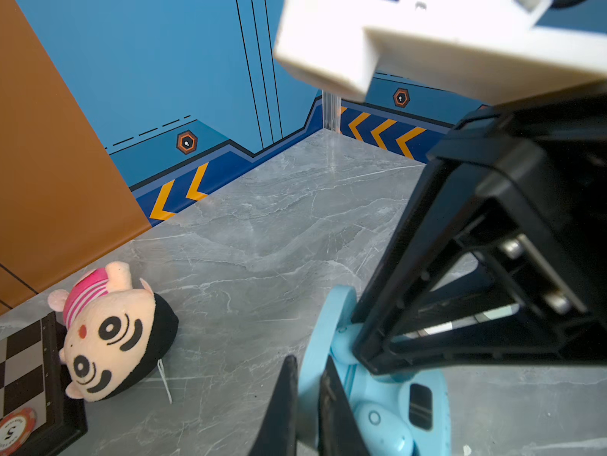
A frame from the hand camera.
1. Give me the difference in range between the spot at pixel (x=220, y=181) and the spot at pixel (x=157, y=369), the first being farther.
The spot at pixel (x=220, y=181) sits 11.7 inches further back.
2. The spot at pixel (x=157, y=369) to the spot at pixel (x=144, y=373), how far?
They're about 1.3 inches apart.
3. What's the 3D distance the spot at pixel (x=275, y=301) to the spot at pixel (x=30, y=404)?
11.2 inches
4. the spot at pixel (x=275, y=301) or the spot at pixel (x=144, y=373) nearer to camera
Closer: the spot at pixel (x=144, y=373)
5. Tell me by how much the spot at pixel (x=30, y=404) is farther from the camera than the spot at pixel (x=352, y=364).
I'd say 6.8 inches.
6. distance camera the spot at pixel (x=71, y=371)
I'd say 11.0 inches.
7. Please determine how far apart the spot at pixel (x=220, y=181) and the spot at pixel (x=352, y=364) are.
They're about 23.3 inches apart.
